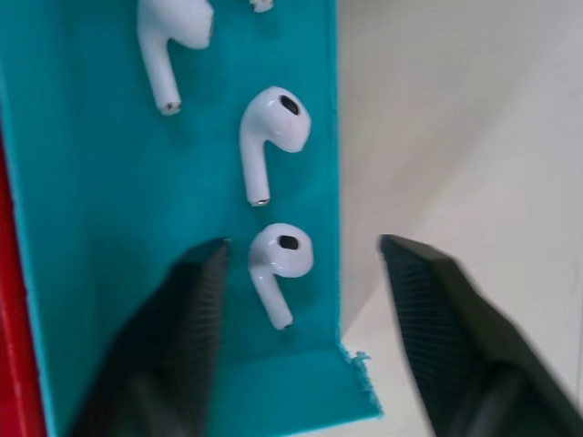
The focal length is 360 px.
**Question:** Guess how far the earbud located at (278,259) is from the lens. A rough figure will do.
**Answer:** 11 cm

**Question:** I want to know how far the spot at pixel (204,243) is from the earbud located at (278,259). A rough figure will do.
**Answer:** 3 cm

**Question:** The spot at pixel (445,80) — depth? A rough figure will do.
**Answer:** 13 cm

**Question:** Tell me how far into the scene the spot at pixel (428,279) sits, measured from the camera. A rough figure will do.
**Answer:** 7 cm

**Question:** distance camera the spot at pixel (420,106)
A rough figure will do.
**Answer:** 12 cm

